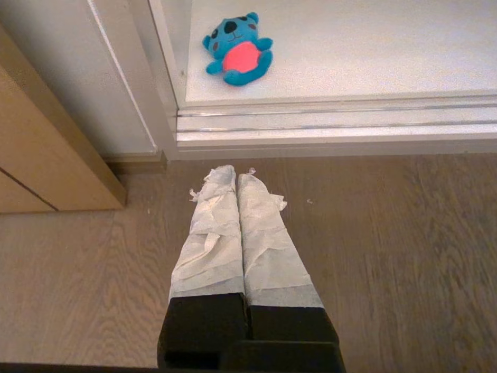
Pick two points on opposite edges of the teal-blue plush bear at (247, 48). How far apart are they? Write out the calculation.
True size ~ 12.7 cm
Endpoints: (213, 57), (272, 42)
Size in pixels = sqrt((272 - 213)**2 + (57 - 42)**2) = 61 px
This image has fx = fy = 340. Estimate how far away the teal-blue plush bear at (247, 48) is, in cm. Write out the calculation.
Distance from the camera = focal length * true size / size in pixels = 340 * 12.7 / 61 = 70.8 cm
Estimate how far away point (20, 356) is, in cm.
64.8
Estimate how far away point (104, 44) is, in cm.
47.6
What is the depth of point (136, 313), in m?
0.666
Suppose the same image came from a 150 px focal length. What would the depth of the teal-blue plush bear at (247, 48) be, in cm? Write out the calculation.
Distance from the camera = focal length * true size / size in pixels = 150 * 12.7 / 61 = 31.2 cm
